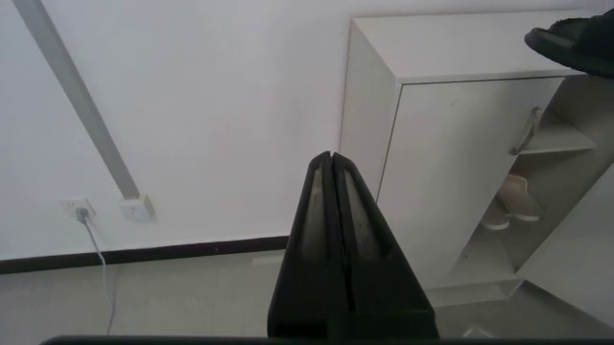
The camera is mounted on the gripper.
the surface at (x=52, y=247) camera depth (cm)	92.7
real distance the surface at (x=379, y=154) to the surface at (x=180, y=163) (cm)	50.4
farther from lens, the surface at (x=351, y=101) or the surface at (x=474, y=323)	surface at (x=474, y=323)
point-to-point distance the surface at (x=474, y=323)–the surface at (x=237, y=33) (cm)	96.0
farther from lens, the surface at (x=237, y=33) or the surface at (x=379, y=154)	surface at (x=237, y=33)
